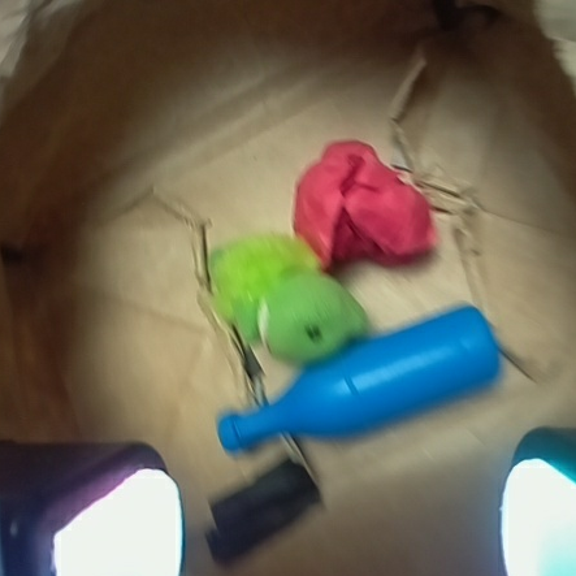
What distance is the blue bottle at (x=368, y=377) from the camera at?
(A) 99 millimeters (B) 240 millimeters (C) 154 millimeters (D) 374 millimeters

(C) 154 millimeters

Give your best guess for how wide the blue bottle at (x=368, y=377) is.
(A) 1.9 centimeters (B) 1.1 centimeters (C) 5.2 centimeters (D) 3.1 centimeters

(D) 3.1 centimeters

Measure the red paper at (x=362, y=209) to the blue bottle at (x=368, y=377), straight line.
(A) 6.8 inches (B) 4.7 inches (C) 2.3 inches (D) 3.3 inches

(C) 2.3 inches

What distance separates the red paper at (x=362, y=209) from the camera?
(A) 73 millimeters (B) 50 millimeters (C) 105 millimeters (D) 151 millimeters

(D) 151 millimeters

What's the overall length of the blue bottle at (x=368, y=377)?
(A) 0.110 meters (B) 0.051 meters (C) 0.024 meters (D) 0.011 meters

(A) 0.110 meters

